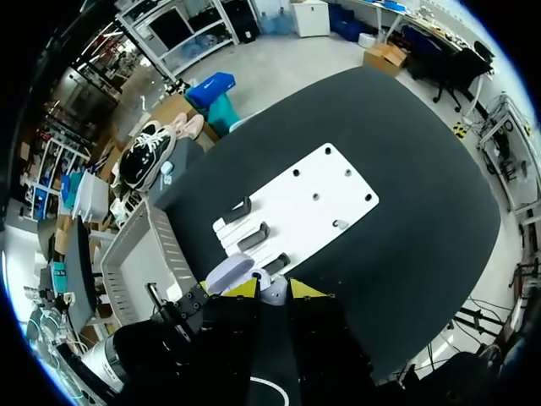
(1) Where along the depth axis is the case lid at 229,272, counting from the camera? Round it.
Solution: 13 cm.
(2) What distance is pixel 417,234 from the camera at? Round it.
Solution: 27 cm.
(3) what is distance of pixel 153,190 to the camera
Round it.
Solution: 60 cm.
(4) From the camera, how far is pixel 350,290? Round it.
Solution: 28 cm.
